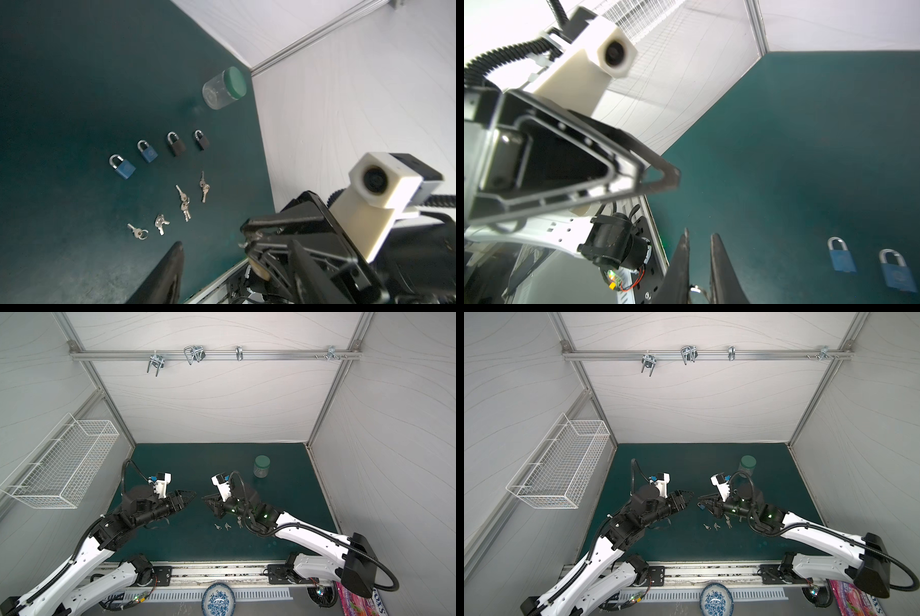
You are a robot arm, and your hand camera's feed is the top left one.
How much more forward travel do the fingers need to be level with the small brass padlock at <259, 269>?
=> 0.024 metres
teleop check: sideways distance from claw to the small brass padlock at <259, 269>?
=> 0.021 metres to the right
